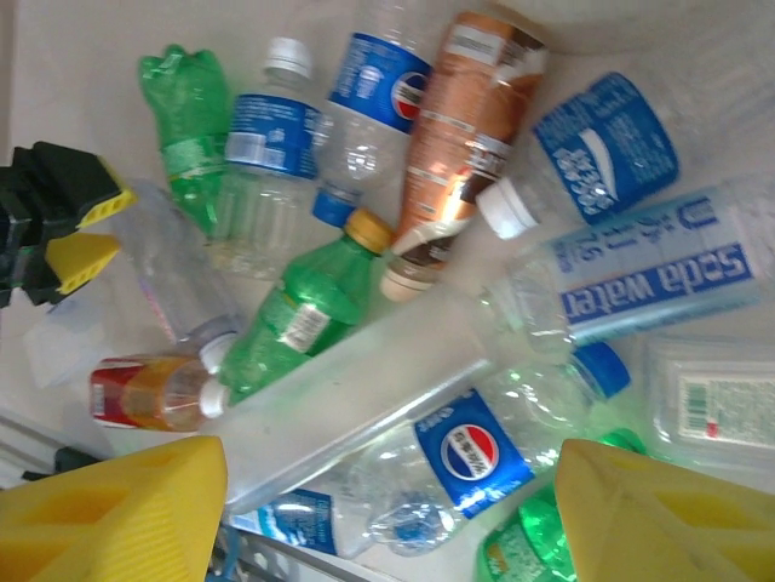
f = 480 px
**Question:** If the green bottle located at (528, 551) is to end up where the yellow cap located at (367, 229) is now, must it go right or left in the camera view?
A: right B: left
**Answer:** B

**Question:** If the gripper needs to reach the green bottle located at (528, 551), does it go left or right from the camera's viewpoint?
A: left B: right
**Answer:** B

